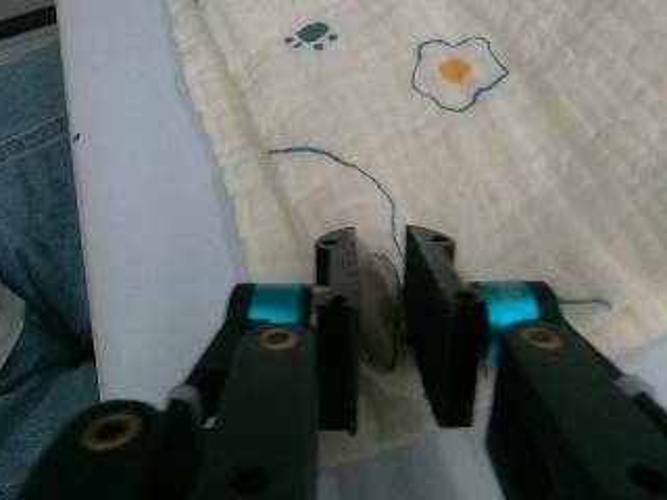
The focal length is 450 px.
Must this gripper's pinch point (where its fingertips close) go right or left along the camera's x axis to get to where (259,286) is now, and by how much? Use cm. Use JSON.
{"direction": "left", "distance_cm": 2.2}

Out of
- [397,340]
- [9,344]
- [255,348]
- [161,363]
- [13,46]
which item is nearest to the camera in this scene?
[255,348]

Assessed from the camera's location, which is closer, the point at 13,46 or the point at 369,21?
the point at 369,21

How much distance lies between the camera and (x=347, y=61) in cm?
15.1

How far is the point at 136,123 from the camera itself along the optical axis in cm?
15.3

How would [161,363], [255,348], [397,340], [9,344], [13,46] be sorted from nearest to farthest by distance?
[255,348]
[397,340]
[161,363]
[9,344]
[13,46]

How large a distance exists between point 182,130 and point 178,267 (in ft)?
0.164

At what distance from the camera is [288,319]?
7.8 centimetres

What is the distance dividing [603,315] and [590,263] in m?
0.013

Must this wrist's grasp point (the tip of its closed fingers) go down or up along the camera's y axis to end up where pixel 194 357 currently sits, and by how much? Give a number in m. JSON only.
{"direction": "down", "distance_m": 0.021}

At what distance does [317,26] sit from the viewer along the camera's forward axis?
160 millimetres

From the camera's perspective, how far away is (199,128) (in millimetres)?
148

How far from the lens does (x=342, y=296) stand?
7.5cm

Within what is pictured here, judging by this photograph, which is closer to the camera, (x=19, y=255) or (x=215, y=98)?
(x=215, y=98)

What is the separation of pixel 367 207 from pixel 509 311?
0.058 meters

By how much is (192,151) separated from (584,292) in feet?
0.388

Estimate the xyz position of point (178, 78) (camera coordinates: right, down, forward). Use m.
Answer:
(-0.055, -0.061, 0.160)

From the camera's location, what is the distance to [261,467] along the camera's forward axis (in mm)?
45

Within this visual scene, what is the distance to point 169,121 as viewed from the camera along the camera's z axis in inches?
5.95

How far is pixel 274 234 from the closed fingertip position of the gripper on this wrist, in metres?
0.031

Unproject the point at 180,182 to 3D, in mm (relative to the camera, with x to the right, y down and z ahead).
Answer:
(-47, -21, 140)

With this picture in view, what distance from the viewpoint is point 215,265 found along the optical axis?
4.92 inches

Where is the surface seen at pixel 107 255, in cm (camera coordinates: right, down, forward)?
(-6.6, 0.2, 13.3)

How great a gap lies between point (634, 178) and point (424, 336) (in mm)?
79

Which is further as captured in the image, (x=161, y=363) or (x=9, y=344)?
(x=9, y=344)

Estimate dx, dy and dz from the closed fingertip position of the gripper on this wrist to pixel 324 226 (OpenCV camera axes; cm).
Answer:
(-1.1, -1.3, 0.9)

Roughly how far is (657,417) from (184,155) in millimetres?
134
